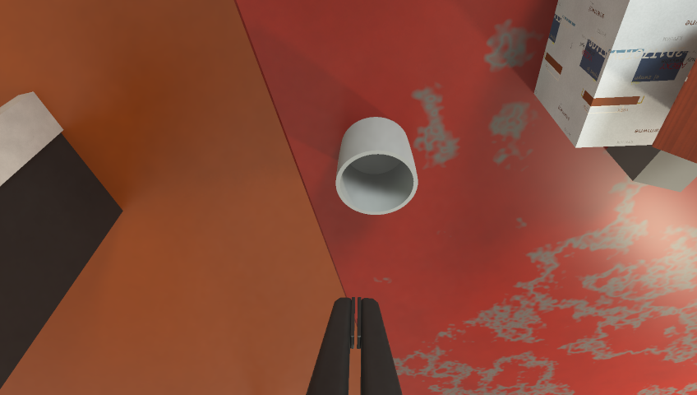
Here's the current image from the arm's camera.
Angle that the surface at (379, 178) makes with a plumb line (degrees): 5°
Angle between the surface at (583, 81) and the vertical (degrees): 0°
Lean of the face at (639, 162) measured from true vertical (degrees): 0°
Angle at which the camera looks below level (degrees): 50°
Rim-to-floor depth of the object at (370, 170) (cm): 4.1 cm
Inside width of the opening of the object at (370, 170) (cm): 4.8 cm
